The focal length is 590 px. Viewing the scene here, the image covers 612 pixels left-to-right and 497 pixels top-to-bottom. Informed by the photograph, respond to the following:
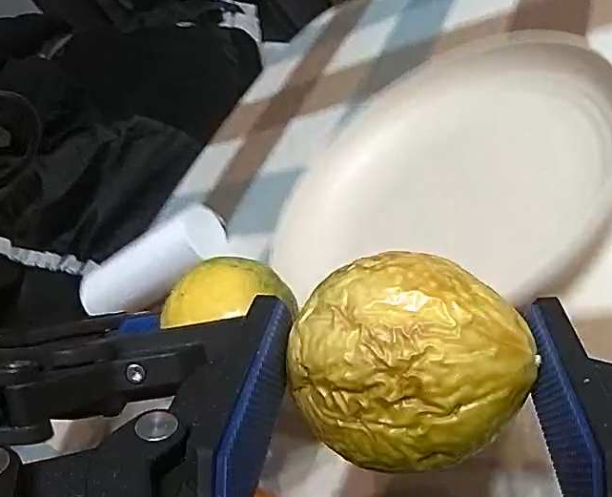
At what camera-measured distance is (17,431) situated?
0.15 meters

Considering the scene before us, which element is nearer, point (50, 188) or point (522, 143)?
point (522, 143)

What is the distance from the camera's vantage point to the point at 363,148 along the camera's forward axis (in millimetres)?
369

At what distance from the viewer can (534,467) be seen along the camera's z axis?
184 mm

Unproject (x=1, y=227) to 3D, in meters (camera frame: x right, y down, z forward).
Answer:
(-0.473, -0.018, 0.818)

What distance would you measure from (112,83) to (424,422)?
0.89 m

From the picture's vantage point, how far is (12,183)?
799mm

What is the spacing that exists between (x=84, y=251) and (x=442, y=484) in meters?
0.70

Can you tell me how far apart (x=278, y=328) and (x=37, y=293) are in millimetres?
809

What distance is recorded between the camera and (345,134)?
37.7 centimetres

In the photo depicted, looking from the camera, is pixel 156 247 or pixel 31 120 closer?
pixel 156 247

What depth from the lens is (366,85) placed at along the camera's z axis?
1.547ft

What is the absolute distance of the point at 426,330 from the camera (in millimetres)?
103

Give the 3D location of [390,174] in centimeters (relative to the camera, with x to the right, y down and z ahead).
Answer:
(5.1, -4.5, 34.9)

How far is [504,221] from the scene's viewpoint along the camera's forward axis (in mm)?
267

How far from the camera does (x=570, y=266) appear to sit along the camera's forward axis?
0.23 metres

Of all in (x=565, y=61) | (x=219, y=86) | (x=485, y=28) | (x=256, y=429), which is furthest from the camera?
(x=219, y=86)

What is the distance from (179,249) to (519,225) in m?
0.25

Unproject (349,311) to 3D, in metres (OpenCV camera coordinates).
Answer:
(0.008, 0.012, 0.110)

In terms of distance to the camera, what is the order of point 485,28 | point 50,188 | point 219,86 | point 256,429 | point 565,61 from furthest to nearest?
point 219,86 > point 50,188 > point 485,28 > point 565,61 > point 256,429

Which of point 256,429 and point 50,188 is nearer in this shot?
point 256,429

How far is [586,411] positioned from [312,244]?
0.26 m

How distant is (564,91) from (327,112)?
23.7 centimetres
